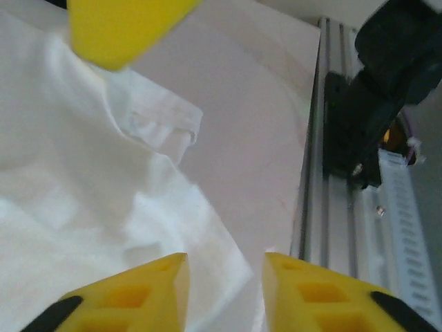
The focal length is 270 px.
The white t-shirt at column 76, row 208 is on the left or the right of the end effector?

left

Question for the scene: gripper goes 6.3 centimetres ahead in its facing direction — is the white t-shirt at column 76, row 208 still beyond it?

yes

